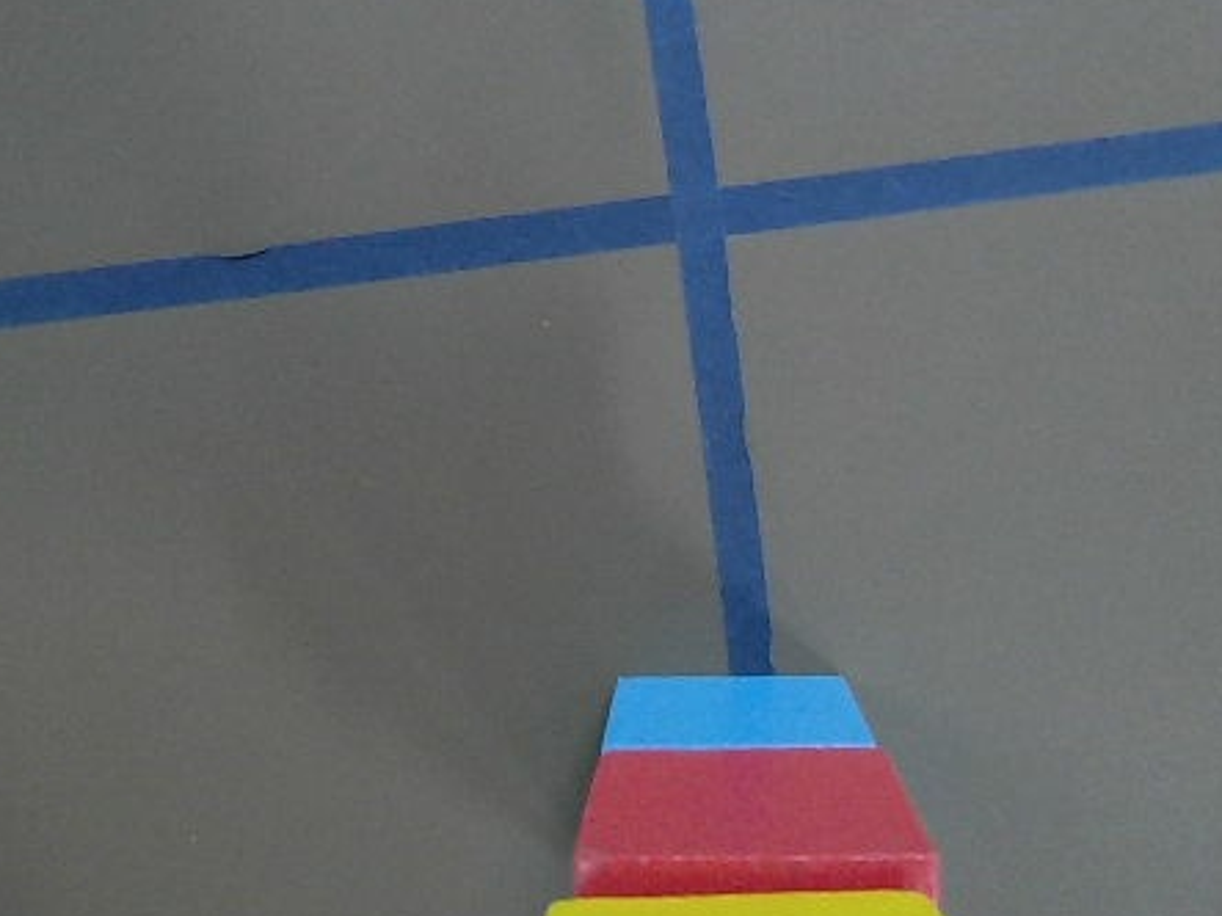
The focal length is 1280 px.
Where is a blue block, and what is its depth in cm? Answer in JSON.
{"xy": [657, 710], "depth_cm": 24.8}
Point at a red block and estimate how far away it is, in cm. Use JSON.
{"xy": [682, 820], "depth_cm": 19.3}
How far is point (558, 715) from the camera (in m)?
0.274
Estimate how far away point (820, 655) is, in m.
0.273
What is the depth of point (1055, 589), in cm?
27.1
